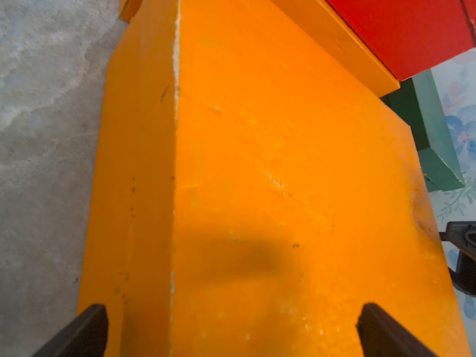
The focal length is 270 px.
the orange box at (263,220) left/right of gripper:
right
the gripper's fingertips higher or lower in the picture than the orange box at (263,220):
lower
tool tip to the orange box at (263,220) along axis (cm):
3.0
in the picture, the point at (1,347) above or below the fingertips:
below
